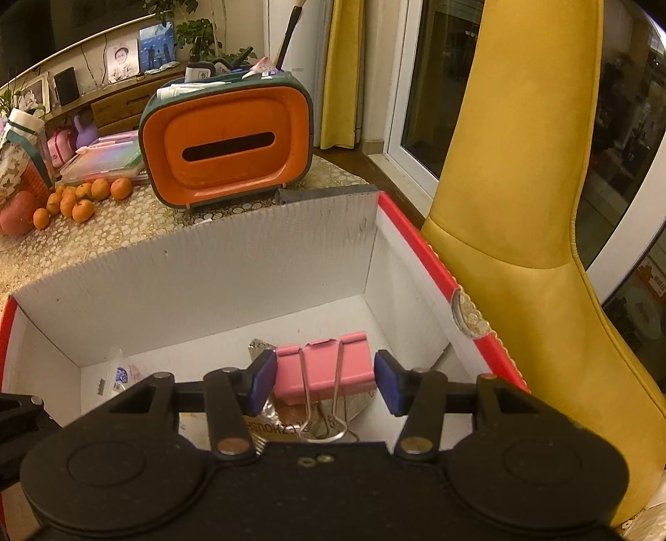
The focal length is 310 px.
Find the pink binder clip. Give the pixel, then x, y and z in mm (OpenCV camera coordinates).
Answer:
(323, 366), at (-1, 36, 131)

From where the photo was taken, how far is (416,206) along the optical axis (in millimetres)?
1212

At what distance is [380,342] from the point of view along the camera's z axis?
247mm

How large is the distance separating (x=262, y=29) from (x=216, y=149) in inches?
58.64

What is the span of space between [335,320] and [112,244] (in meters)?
0.290

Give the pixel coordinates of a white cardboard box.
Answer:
[233, 266]

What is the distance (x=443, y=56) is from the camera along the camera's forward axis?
1.075 m

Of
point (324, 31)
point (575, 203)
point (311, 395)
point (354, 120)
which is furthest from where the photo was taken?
point (354, 120)

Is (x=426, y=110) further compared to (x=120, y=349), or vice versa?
(x=426, y=110)

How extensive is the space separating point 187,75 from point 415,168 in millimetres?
1171

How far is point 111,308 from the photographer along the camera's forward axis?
0.182 m

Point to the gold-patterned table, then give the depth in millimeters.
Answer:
[125,225], 341 millimeters

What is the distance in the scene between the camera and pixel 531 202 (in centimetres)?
25.1

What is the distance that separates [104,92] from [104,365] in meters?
1.615

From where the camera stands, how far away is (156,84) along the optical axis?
1.080m

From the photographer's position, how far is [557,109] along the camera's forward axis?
19.1cm

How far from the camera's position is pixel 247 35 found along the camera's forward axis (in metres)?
1.187

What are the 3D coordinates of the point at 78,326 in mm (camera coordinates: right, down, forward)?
(-187, 32, 178)

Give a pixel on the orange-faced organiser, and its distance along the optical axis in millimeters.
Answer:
[227,152], 306 millimeters

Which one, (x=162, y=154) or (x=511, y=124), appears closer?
(x=511, y=124)

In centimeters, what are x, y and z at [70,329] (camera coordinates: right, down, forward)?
(-19.6, 3.4, 17.5)

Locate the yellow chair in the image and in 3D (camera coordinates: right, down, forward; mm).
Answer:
(520,175), at (189, -106, 244)
